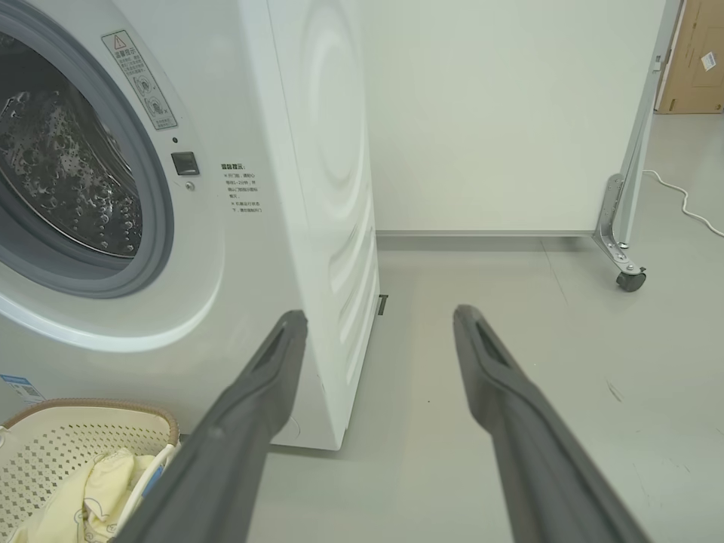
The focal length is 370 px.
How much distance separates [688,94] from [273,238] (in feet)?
10.153

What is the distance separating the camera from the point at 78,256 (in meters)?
0.491

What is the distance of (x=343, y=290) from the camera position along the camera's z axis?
1.799ft

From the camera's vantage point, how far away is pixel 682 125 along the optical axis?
6.821 ft

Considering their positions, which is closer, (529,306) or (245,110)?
(245,110)

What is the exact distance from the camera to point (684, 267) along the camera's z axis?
0.918 m

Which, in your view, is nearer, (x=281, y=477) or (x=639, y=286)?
(x=281, y=477)

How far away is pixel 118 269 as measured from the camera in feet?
1.545

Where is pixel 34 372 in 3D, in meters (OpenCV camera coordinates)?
(-0.507, 0.156, 0.590)

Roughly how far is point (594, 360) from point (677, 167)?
137.8cm

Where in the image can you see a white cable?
(713, 229)

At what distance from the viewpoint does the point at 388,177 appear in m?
0.971

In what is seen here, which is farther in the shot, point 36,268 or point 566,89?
point 566,89

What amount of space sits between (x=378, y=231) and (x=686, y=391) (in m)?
0.754

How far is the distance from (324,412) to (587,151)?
0.837 metres

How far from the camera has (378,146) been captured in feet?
3.050

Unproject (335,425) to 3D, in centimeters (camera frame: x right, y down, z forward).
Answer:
(-3.7, 22.0, 54.0)

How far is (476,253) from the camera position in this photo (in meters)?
1.063
